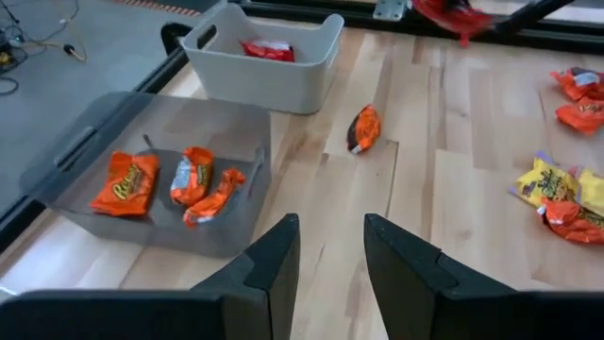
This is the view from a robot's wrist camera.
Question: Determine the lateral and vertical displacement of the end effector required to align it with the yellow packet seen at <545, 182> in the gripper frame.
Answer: The gripper should go 24.5 centimetres to the right and 6.4 centimetres down.

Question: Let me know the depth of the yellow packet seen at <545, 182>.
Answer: About 32.0 centimetres from the camera.

